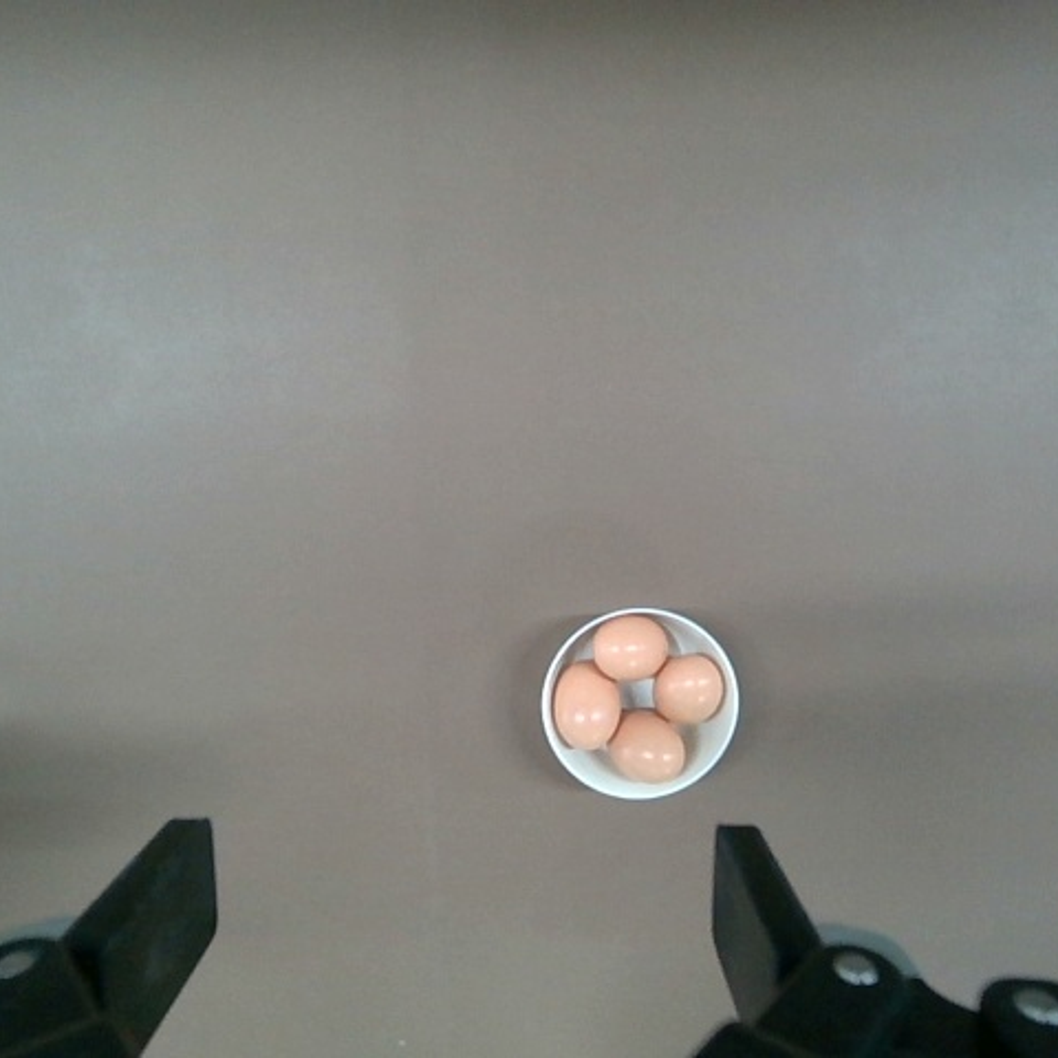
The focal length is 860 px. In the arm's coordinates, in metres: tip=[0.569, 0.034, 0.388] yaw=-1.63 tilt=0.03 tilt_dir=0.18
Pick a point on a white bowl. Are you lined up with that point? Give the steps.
White bowl: at (706, 739)
Spot straight below the gripper: (510, 574)
Error right in the image ≈ 0.121 m
Error up in the image ≈ -0.101 m
Image right, in the arm's axes = (cos(yaw), sin(yaw)) = (cos(-1.63), sin(-1.63)) = (-0.059, -0.998)
Image up, in the arm's axes = (-sin(yaw), cos(yaw)) = (0.998, -0.059)
Move = error right · image right + error up · image up = 0.121 · (-0.059, -0.998) + (-0.101) · (0.998, -0.059) = (-0.108, -0.115) m
Goal = tip + move = (0.569, 0.034) + (-0.108, -0.115) = (0.461, -0.081) m
Distance to move = √((-0.108)² + (-0.115)²) = 0.158 m
Lined up (within 0.02 m)? 0.158 ≥ 0.02, so no
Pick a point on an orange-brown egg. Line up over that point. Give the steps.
Orange-brown egg: at (583, 699)
Spot straight below the gripper: (510, 574)
Error right in the image ≈ 0.044 m
Error up in the image ≈ -0.072 m
Image right, in the arm's axes = (cos(yaw), sin(yaw)) = (cos(-1.63), sin(-1.63)) = (-0.059, -0.998)
Image up, in the arm's axes = (-sin(yaw), cos(yaw)) = (0.998, -0.059)
Move = error right · image right + error up · image up = 0.044 · (-0.059, -0.998) + (-0.072) · (0.998, -0.059) = (-0.074, -0.040) m
Goal = tip + move = (0.569, 0.034) + (-0.074, -0.040) = (0.495, -0.006) m
Distance to move = √((-0.074)² + (-0.040)²) = 0.084 m
Lined up to begin with (within 0.02 m)? 0.084 ≥ 0.02, so no
